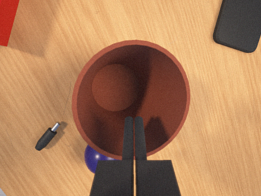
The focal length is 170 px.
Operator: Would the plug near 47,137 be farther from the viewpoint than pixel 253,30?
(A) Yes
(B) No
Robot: B
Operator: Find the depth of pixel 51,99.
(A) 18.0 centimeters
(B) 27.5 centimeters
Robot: A
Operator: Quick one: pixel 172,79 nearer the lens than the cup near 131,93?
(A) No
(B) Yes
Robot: B
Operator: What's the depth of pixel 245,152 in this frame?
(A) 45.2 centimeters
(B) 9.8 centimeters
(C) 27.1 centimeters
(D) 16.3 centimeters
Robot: C
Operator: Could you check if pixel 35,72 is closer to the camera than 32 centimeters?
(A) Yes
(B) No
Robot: A
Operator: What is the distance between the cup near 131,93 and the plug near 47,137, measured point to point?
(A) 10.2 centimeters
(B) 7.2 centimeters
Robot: A
